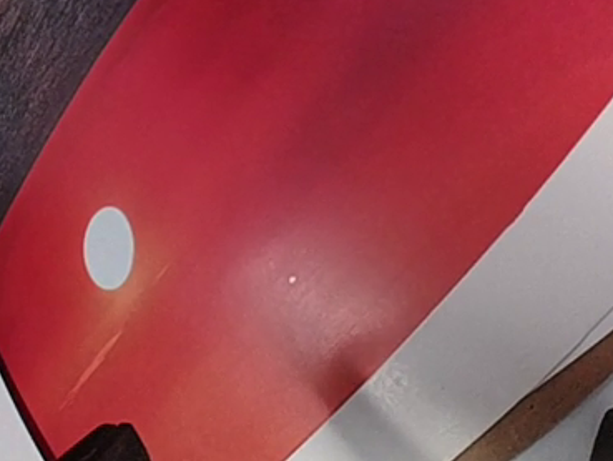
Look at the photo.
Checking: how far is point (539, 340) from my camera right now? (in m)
0.100 metres.
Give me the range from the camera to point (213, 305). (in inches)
It's roughly 5.6 inches from the lens.
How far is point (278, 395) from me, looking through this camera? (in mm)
That's 134 millimetres.
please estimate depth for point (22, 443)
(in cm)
20.1 centimetres or so.
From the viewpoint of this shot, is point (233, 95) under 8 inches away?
Yes.
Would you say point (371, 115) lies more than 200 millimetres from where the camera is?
No.
